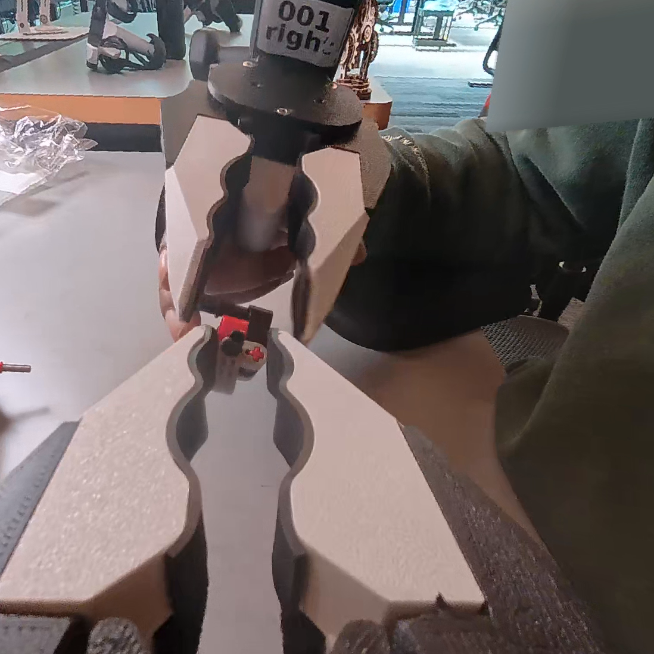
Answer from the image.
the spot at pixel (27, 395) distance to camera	26.3 cm
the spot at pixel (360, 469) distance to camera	8.5 cm
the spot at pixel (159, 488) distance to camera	7.4 cm
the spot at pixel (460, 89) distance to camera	428.6 cm
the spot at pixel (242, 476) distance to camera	24.0 cm
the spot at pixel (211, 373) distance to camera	12.6 cm
